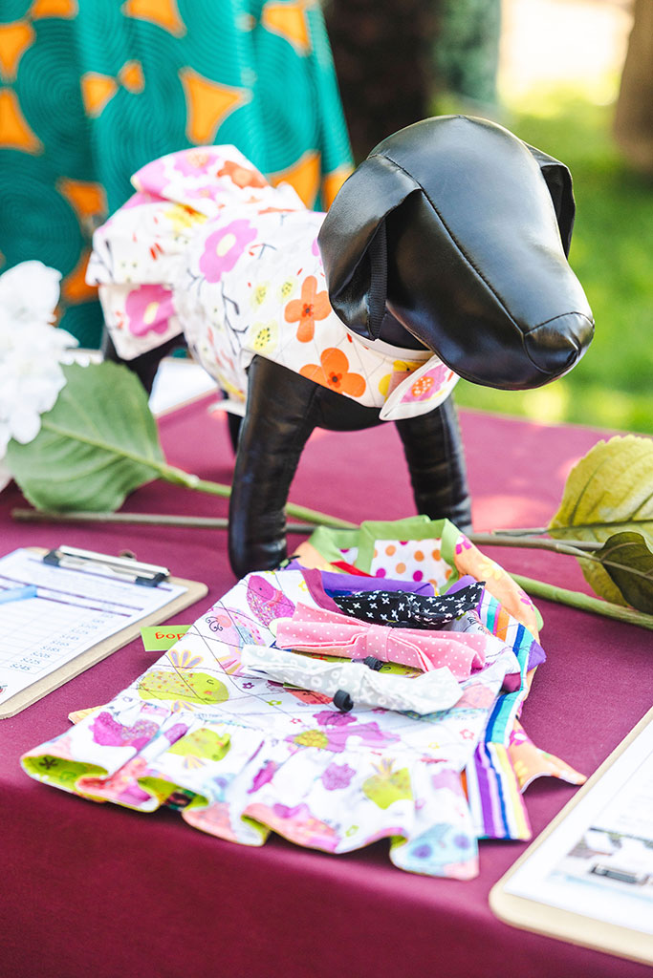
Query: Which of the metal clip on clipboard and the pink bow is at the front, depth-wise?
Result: The pink bow.
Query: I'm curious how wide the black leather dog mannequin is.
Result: 0.21 m.
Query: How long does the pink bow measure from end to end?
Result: 0.17 m.
